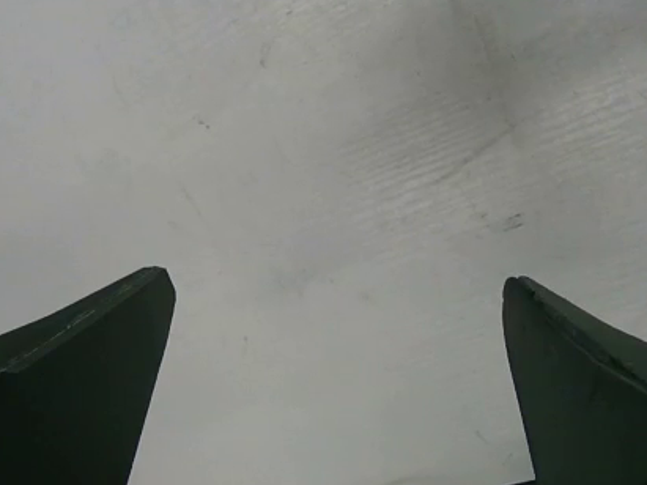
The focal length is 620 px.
**Question:** what is distance of the spot at pixel (266, 411) to the camera
**Answer:** about 33.0 centimeters

**Question:** Estimate the real-world distance between the spot at pixel (435, 326) and the spot at pixel (493, 273).
**Answer:** about 3.8 centimeters

**Question:** The spot at pixel (435, 326) and the spot at pixel (133, 427): which of them is farther from the lens?
**Answer:** the spot at pixel (435, 326)

**Question:** In this image, which is closer: the spot at pixel (493, 273) or the spot at pixel (428, 446)?
**Answer:** the spot at pixel (493, 273)

**Question:** Can you measure the spot at pixel (428, 446) to the spot at pixel (403, 331)?
**Answer:** about 7.0 centimeters

